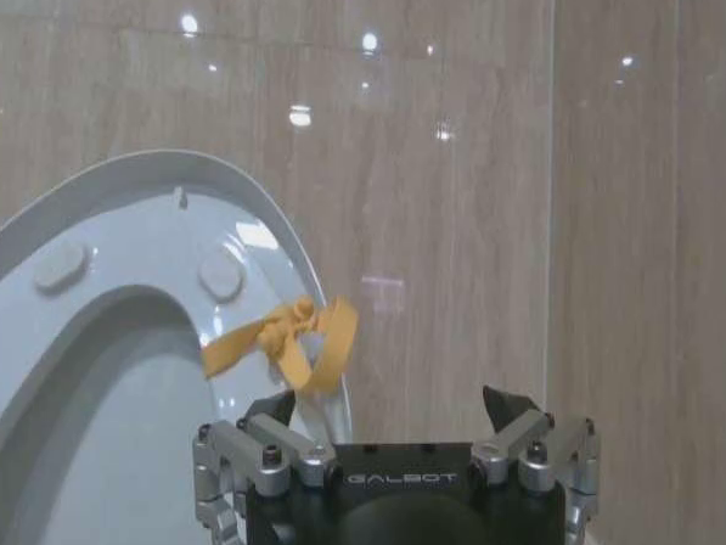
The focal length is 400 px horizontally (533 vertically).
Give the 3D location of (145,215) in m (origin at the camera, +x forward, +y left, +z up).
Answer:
(0.349, 0.190, 0.037)

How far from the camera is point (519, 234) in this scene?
0.600 m

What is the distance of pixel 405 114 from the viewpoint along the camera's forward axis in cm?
62.9

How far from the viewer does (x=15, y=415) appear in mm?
294

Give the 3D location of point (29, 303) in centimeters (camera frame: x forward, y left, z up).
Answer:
(31.8, 26.4, -1.9)

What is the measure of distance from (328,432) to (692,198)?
40.8cm

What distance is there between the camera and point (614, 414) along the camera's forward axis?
502 mm

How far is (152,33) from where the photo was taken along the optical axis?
642 millimetres

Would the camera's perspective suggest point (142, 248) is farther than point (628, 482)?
No

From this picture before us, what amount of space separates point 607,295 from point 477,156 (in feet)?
0.790

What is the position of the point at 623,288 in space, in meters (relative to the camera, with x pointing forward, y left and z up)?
(0.495, -0.336, -0.016)

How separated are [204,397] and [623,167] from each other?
0.537m

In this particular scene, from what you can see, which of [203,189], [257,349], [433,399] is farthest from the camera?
[433,399]

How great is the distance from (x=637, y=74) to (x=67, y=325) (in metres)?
0.639

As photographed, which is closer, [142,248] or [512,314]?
[142,248]

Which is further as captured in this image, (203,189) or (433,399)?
(433,399)

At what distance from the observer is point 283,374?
0.288 meters

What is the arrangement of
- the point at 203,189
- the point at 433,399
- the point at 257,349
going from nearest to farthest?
the point at 257,349 < the point at 203,189 < the point at 433,399

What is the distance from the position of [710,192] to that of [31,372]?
0.606m

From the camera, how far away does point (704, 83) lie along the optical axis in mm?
385

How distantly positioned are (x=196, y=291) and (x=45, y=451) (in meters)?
0.147

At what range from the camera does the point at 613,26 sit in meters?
0.537

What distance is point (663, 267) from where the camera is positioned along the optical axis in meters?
0.430
